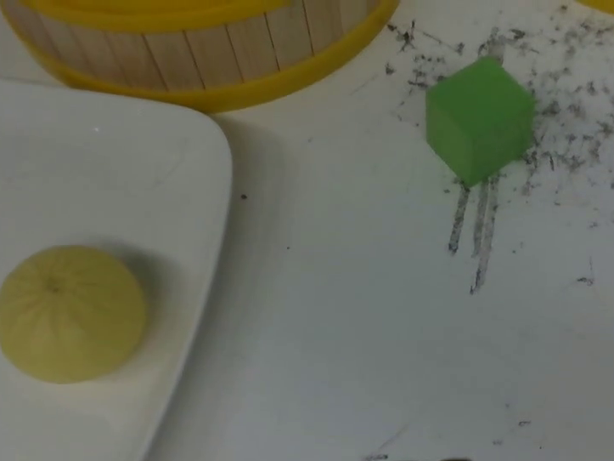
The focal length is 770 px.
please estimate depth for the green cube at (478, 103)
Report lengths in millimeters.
approx. 325 millimeters
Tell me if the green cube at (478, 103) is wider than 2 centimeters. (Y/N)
Y
